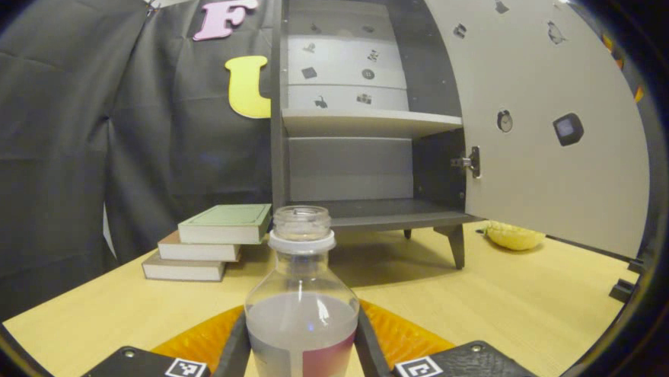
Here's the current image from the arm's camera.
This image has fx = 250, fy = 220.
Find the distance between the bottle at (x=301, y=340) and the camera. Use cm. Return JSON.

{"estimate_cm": 8.8}

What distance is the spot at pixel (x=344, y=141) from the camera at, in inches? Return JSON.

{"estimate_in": 26.4}

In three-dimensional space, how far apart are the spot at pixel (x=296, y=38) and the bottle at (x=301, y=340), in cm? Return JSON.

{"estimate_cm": 85.3}

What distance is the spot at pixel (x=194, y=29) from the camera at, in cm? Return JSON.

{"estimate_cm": 76.9}

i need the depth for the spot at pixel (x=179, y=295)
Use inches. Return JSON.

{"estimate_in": 13.4}

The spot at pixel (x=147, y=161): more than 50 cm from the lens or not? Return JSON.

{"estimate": true}

